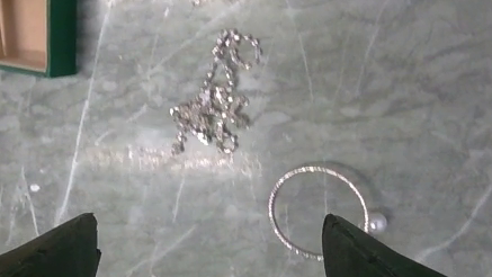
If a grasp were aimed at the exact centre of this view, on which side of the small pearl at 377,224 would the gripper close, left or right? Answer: left
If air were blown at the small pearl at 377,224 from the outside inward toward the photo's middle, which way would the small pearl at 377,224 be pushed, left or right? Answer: left
